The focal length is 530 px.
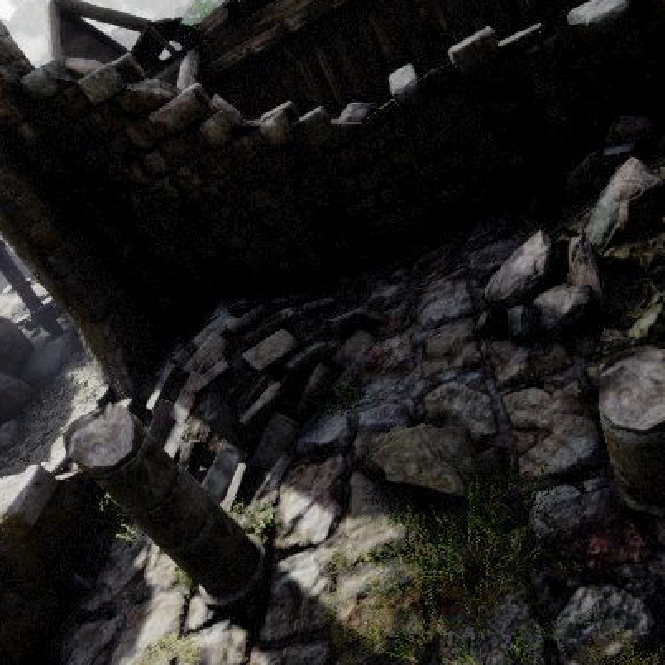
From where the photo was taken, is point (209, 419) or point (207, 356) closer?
point (209, 419)

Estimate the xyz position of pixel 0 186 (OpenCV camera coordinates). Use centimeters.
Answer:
(-464, -204, 719)

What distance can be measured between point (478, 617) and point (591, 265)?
3542 millimetres

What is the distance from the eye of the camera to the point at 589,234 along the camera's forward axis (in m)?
6.04

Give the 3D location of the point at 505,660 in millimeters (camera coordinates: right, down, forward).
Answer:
(1187, 2275, 3702)

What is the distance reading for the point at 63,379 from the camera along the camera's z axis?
13380mm

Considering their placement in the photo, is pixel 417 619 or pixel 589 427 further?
pixel 589 427

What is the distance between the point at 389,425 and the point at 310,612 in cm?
208

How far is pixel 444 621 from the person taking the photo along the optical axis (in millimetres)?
3918

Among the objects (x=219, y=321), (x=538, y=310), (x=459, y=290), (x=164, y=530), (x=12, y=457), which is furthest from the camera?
(x=12, y=457)

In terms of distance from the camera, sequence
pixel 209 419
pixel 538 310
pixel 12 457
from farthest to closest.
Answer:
pixel 12 457
pixel 209 419
pixel 538 310

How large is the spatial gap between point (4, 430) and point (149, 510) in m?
9.14

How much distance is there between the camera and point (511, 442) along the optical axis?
4.99 m

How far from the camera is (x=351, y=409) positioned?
20.9 feet

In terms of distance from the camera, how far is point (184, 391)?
7.25m

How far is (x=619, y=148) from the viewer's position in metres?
6.84

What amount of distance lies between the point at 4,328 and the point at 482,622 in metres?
13.5

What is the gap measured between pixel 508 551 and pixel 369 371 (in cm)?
315

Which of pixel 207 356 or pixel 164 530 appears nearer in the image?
pixel 164 530

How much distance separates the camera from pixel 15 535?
224 inches

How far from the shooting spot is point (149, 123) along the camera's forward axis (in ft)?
25.0

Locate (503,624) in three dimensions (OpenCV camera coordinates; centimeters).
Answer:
(123, 212, 388)

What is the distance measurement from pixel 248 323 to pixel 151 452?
3.75 metres
